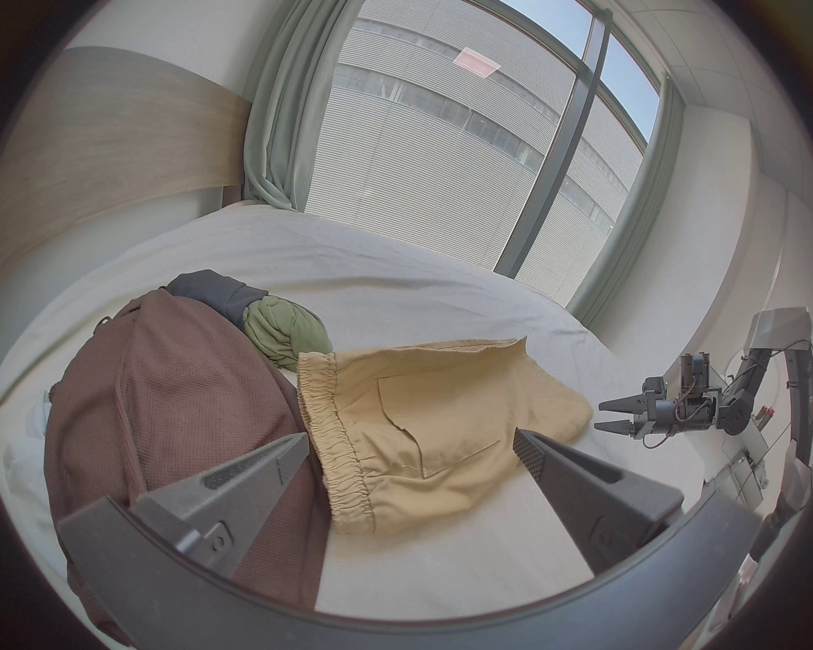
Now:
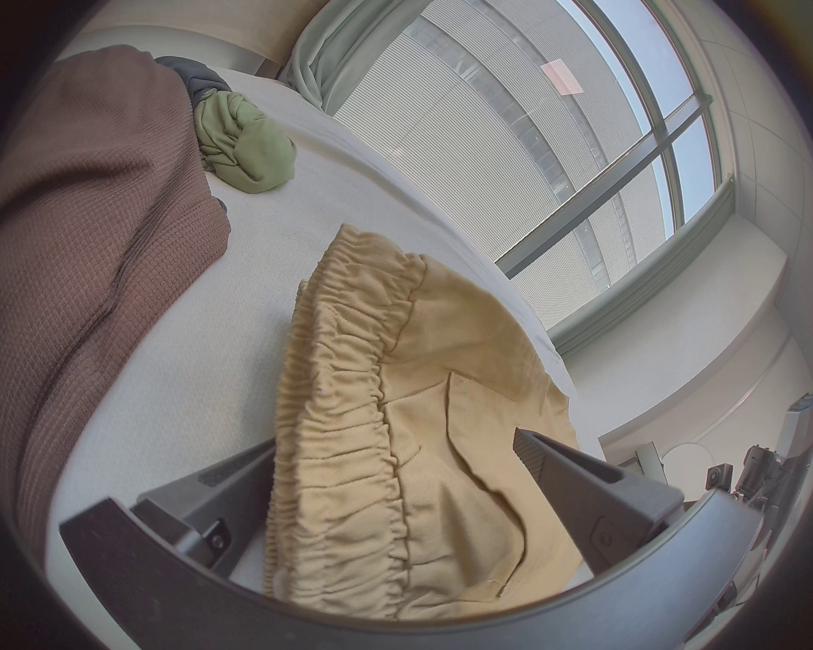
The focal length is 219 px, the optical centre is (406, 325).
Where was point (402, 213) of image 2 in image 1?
[406, 293]
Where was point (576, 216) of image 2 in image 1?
[555, 178]
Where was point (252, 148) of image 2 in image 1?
[303, 347]
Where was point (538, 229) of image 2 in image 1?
[525, 207]
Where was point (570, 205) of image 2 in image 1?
[545, 170]
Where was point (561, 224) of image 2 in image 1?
[543, 192]
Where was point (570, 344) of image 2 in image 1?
[603, 294]
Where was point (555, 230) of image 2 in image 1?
[540, 201]
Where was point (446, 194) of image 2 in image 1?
[431, 219]
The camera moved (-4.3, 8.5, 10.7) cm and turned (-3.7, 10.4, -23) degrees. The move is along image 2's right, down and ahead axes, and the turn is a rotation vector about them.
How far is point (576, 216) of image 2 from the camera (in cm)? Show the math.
Same point in image 1: (555, 178)
Lens distortion: too large to triangulate
Estimated depth ≈ 101.0 cm
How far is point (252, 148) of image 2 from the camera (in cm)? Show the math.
Same point in image 1: (303, 347)
Lens distortion: too large to triangulate
Estimated depth ≈ 11.6 cm
